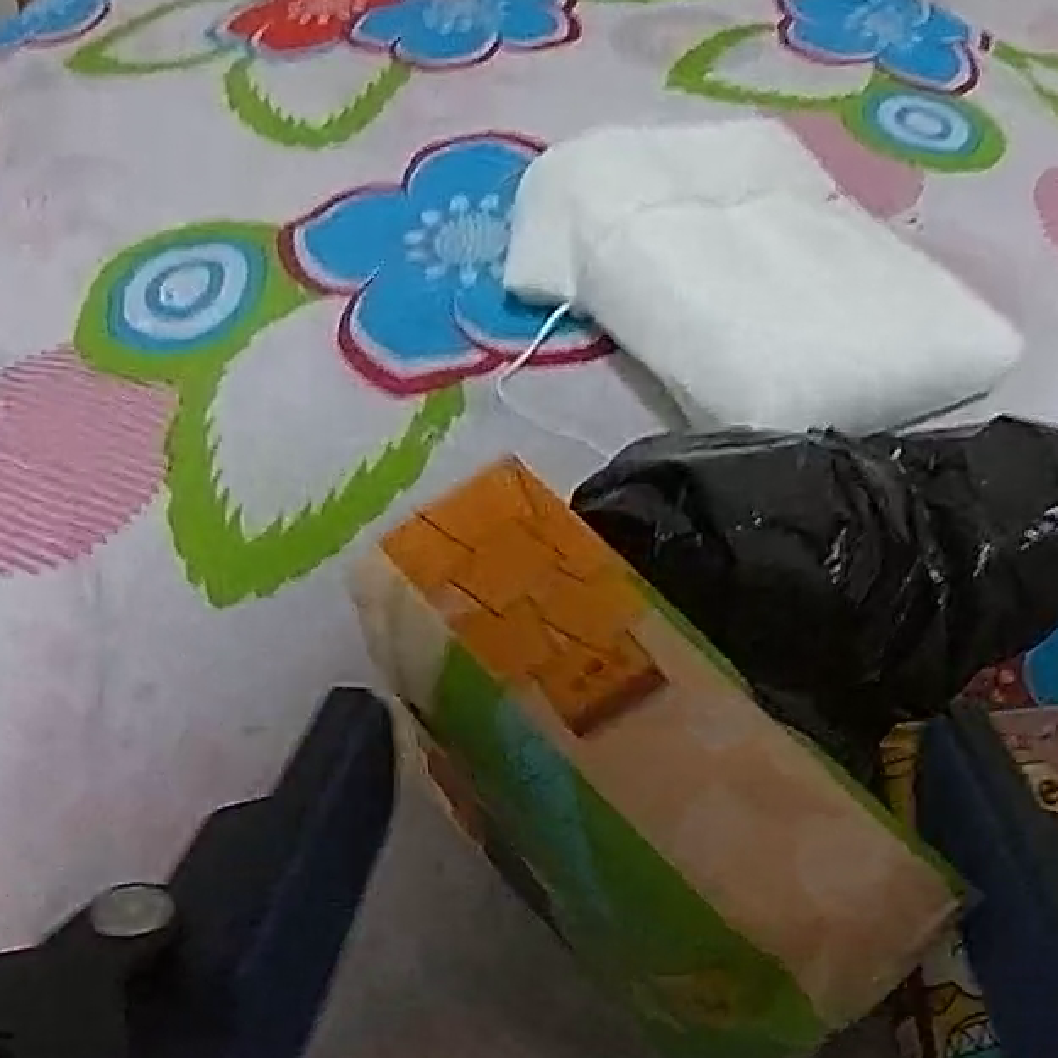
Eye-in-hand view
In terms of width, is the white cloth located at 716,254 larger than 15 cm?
No
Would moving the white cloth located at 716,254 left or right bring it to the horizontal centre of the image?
Left
